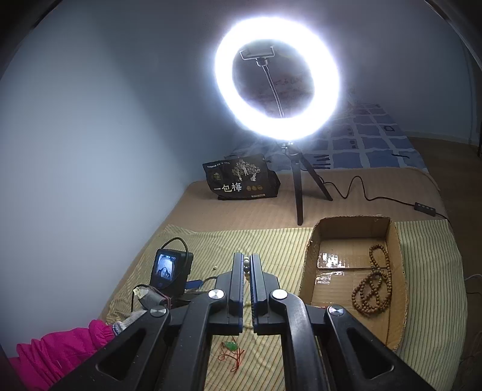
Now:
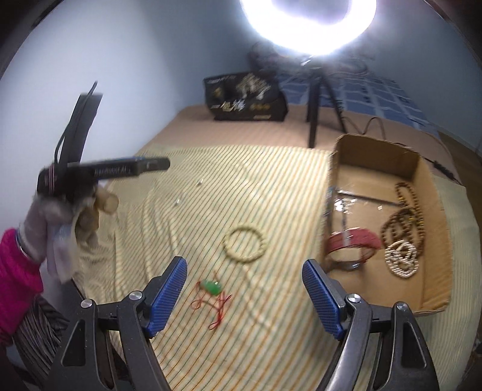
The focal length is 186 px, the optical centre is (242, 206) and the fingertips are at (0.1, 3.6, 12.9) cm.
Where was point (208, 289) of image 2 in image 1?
[228, 347]
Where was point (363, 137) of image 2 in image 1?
[337, 217]
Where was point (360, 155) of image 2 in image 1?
[336, 230]
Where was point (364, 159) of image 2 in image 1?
[341, 232]
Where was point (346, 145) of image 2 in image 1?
[324, 226]
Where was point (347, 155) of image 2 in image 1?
[326, 233]
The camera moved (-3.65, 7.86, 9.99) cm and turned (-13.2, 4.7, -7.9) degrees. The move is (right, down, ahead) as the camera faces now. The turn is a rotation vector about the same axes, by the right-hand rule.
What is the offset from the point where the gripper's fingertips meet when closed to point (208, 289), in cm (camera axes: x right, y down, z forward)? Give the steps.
In image 1: (228, 347)
Lens distortion: too large to triangulate
Depth ≈ 21.2 cm
Right of the camera ≈ -4.2 cm
Down from the camera ≈ 10.3 cm
Offset = (right, down, depth) - fingertips = (-4.2, 10.3, 21.2) - (0.1, 3.6, 12.9) = (-4.3, 6.7, 8.3) cm
If I closed now, would that point be between the fingertips? no
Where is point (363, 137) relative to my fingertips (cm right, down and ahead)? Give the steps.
In image 1: (337, 217)
Lens distortion: too large to triangulate
Depth ≈ 23.5 cm
Right of the camera ≈ 19.4 cm
Down from the camera ≈ -10.9 cm
Offset = (right, down, depth) - fingertips = (19.4, -10.9, 23.5) - (0.1, 3.6, 12.9) = (19.3, -14.5, 10.6) cm
If I closed now, would that point be between the fingertips? no
